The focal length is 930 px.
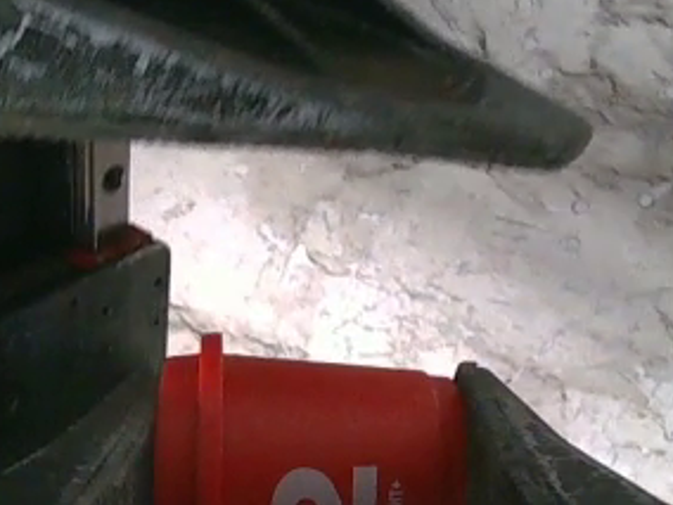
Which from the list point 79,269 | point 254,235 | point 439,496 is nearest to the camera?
point 439,496

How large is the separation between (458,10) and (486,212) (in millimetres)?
72

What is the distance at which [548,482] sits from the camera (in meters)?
0.096

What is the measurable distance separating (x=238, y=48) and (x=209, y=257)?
23.8 centimetres

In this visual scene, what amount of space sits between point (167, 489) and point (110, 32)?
0.194 feet

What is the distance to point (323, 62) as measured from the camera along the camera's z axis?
0.124m

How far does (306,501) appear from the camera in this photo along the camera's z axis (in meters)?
0.124

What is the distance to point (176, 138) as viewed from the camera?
0.380 feet

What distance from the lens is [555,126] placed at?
135 mm

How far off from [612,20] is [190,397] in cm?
23.5

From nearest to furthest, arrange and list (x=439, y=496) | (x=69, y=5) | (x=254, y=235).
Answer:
(x=69, y=5)
(x=439, y=496)
(x=254, y=235)

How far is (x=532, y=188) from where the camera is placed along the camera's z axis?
311 millimetres

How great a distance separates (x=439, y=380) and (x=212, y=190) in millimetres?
226

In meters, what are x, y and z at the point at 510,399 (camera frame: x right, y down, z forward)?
(0.023, 0.020, 0.126)

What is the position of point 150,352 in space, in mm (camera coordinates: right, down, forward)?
(-37, 20, 183)

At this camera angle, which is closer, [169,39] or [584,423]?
[169,39]

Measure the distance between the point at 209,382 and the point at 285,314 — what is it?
21.2 centimetres

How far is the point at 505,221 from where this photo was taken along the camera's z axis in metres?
0.313

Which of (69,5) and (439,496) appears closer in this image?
(69,5)

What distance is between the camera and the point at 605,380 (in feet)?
0.970

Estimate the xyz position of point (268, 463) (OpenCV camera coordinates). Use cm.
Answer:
(-0.9, 2.8, 12.3)

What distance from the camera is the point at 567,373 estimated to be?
30.0cm

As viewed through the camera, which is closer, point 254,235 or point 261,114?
point 261,114
